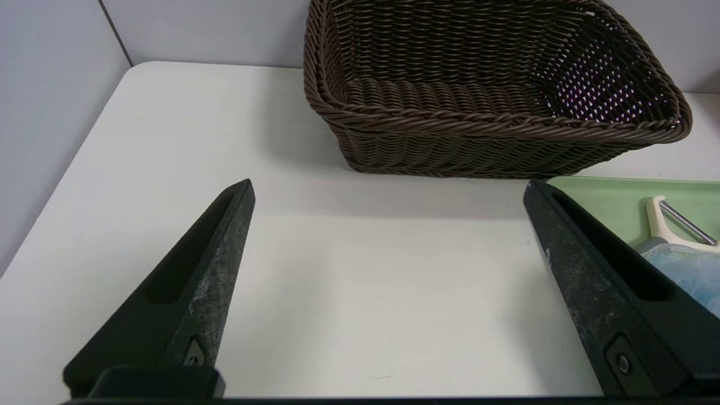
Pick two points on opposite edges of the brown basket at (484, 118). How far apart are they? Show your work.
Real size ≈ 29.3 cm
Edges: (304, 89), (680, 89)
Size in pixels = 680 - 304 = 376 px
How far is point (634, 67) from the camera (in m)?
0.312
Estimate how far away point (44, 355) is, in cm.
23.7
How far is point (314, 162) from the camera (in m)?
0.350
